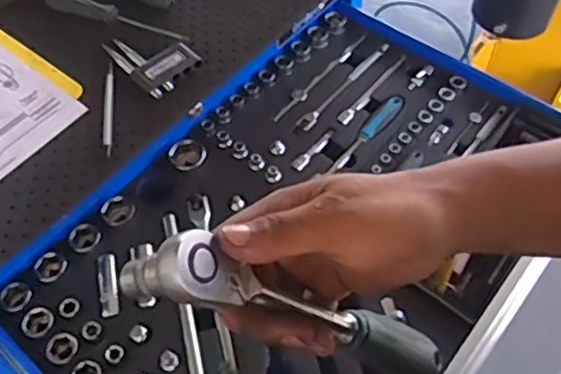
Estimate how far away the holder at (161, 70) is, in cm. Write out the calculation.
Edges: (140, 87), (195, 51)
Actual size ≈ 7.3 cm
Size in the image = √((195 − 140)² + (87 − 51)²) = 66 px
Focal length ≈ 640 px
Distance from the camera = focal length × actual size ÷ size in the image = 640 × 7.3 ÷ 66 = 70.8 cm
